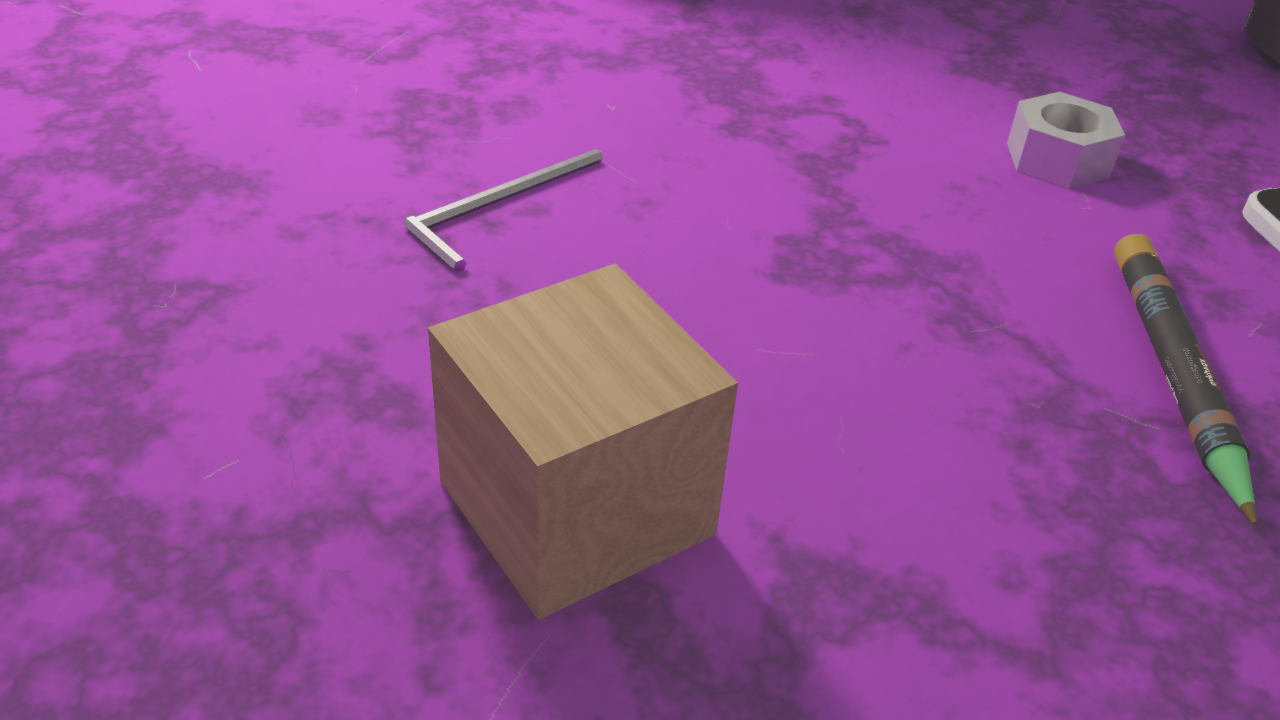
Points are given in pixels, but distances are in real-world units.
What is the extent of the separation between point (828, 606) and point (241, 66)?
0.30m

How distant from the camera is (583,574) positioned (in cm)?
25.9

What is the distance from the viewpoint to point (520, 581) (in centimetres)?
26.1

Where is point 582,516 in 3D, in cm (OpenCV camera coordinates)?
(-1.2, 3.2, 24.6)

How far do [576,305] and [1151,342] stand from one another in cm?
17.5

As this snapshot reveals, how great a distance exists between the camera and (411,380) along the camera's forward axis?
31.5 cm

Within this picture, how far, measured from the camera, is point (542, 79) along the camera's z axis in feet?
1.46

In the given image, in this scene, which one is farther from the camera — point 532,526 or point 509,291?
point 509,291

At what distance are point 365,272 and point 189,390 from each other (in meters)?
0.06

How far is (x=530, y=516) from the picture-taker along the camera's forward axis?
0.24 m

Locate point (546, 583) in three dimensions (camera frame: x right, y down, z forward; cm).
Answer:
(-2.0, 4.7, 25.3)

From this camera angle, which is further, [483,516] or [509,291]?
[509,291]

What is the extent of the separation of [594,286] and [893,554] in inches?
3.67

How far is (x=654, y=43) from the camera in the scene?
0.47 meters

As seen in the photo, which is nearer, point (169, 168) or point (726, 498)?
point (726, 498)

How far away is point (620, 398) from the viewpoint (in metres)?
0.24

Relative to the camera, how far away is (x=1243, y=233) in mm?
390
